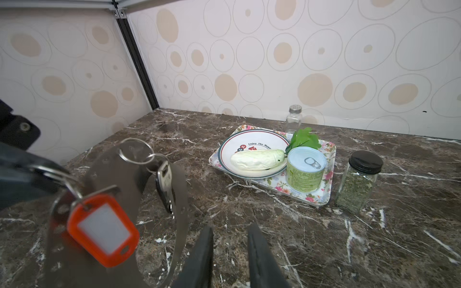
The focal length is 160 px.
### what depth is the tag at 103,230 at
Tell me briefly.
The camera depth at the tag at 103,230 is 8.5 cm.

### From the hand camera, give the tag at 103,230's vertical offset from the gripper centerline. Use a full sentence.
For the arm to point straight at the tag at 103,230, its up/down shift in the gripper's own frame is 1.1 cm up.

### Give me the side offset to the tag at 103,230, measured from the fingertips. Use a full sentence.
The side-to-side move that centers the gripper on the tag at 103,230 is 6.8 cm to the left.

